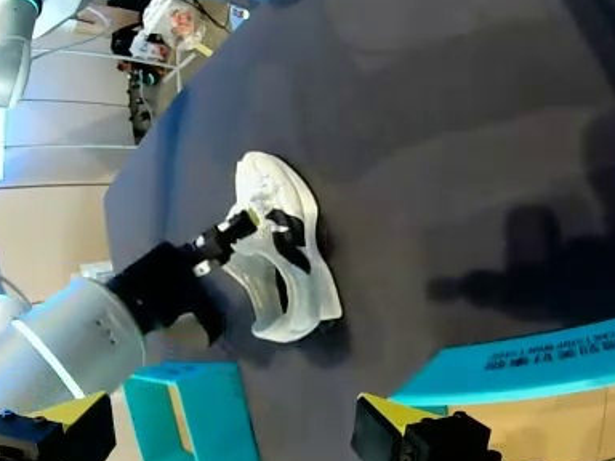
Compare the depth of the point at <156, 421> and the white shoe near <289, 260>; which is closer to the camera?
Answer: white shoe near <289, 260>
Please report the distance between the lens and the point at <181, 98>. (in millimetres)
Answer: 733
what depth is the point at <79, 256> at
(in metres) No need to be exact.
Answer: 1.92
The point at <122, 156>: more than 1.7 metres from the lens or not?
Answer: Yes.
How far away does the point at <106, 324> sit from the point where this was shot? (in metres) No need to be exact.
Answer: 0.21
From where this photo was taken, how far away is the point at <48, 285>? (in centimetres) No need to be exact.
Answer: 172
